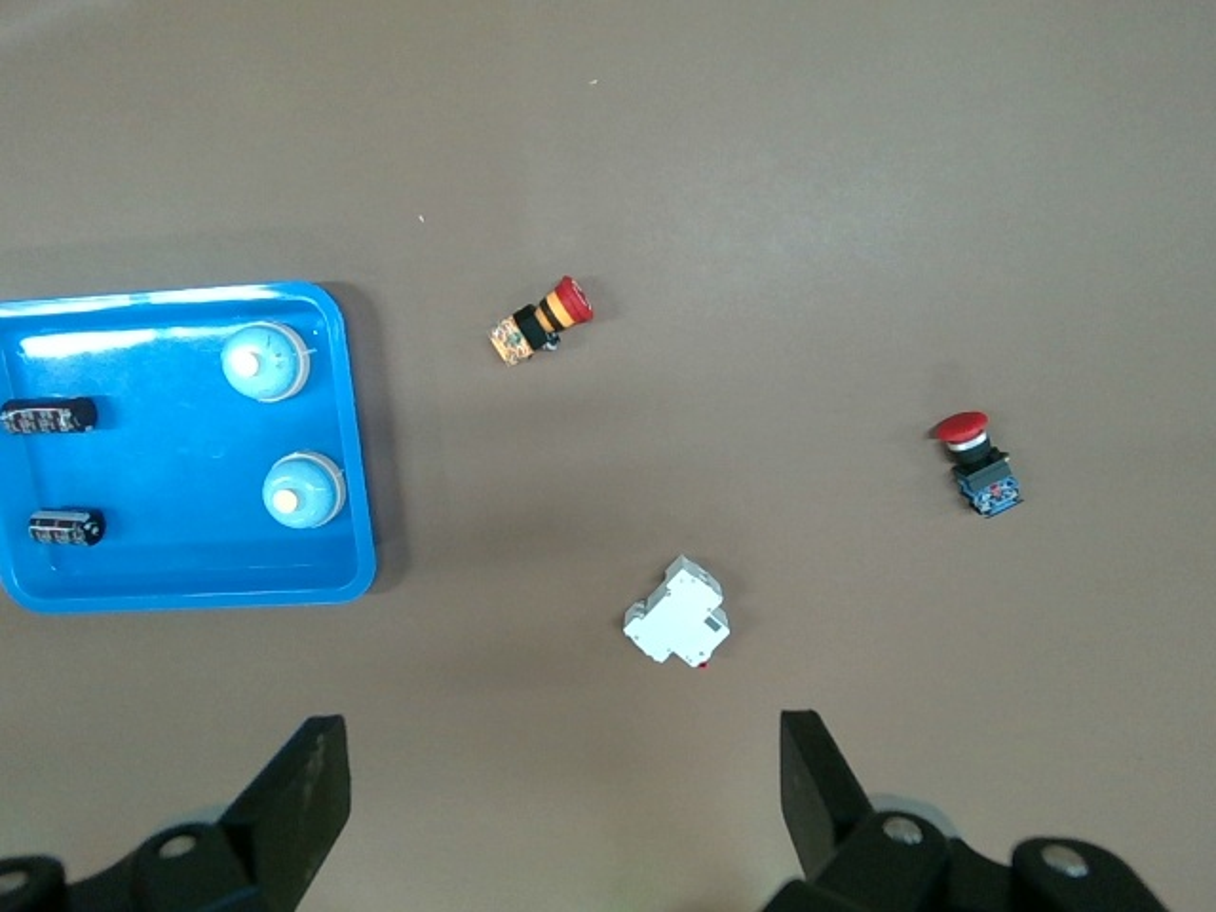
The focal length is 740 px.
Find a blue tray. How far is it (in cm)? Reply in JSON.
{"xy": [179, 455], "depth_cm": 62.5}
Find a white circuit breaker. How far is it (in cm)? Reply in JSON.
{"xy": [681, 618], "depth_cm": 59.0}
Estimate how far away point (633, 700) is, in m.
0.647
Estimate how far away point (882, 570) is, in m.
0.607
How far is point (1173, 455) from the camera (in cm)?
57.2
